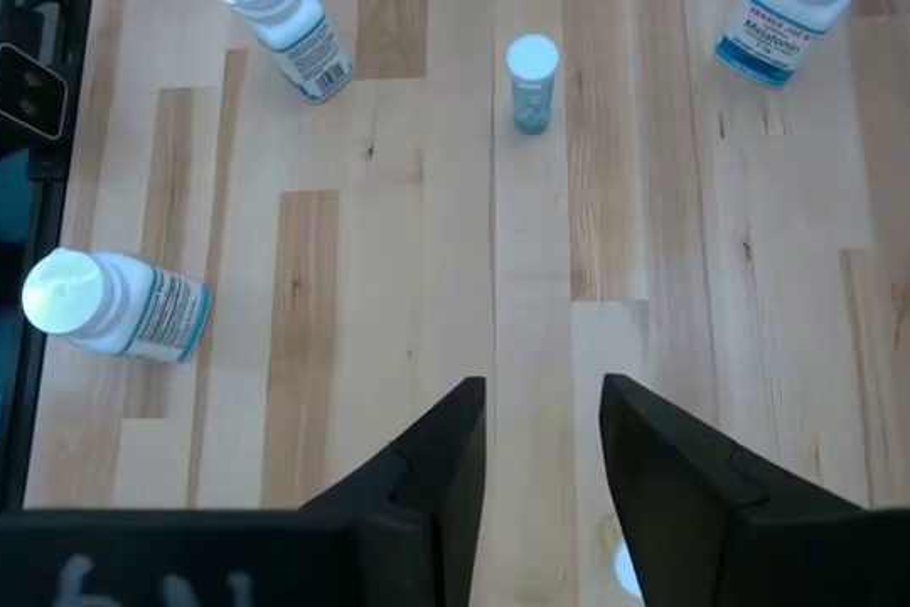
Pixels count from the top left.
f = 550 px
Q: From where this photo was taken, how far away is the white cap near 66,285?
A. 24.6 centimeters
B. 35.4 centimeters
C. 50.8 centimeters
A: A
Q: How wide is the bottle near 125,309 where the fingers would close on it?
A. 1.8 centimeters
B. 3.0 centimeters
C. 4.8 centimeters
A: C
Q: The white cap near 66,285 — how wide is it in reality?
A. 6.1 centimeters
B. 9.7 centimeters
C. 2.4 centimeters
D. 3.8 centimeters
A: D
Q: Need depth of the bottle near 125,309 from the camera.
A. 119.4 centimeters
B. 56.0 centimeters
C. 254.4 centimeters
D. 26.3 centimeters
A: D
